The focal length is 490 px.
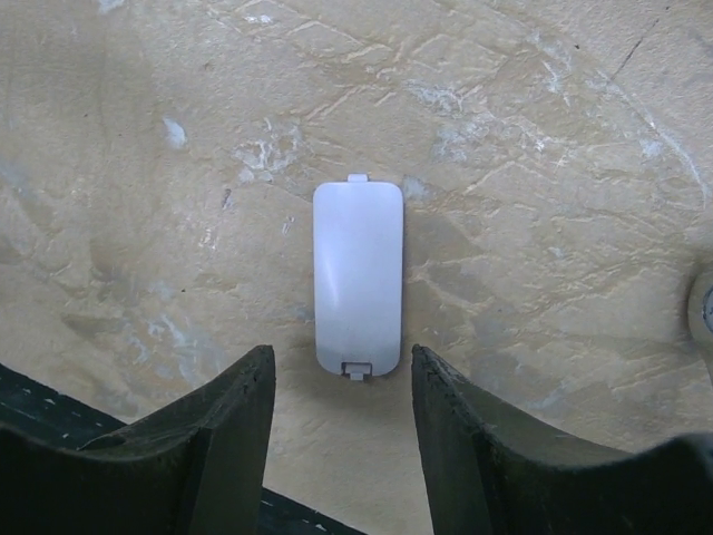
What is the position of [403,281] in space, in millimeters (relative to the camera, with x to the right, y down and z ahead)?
(15, 4, 155)

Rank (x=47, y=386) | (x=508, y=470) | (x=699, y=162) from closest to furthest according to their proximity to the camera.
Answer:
(x=508, y=470) → (x=699, y=162) → (x=47, y=386)

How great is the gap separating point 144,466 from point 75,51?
144 mm

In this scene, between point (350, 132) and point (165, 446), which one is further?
point (350, 132)

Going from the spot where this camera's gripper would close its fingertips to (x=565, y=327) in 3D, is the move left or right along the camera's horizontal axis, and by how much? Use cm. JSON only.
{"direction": "right", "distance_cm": 7.0}

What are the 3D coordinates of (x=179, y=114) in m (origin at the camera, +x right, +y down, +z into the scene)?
(-0.055, -0.047, 0.149)

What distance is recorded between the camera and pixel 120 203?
0.517ft

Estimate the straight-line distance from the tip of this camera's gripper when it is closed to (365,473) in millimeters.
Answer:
54

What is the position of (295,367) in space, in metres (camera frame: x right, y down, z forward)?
(-0.021, 0.034, 0.166)

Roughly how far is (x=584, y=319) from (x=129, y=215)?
150 millimetres

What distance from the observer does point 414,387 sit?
13.7cm

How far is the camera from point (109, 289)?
0.166m

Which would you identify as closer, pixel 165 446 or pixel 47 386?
pixel 165 446

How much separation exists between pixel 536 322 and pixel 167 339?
124 mm

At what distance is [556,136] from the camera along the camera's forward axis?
13.9 cm

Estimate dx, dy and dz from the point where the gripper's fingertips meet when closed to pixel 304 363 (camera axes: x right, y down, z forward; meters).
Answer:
(-0.013, 0.005, 0.017)

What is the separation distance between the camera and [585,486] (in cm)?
4.5

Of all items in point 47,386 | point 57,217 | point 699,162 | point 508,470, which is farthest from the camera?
point 47,386

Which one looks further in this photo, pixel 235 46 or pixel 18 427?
pixel 18 427

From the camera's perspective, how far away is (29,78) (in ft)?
0.494

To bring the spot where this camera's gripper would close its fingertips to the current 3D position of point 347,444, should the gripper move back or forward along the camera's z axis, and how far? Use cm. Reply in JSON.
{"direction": "forward", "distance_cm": 2.4}

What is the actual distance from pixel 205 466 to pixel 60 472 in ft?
0.112

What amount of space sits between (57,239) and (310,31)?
10.9 centimetres

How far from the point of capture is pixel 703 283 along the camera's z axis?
139 millimetres

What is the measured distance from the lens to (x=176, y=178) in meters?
0.154

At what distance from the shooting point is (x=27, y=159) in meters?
0.157

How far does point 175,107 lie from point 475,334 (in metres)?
0.118
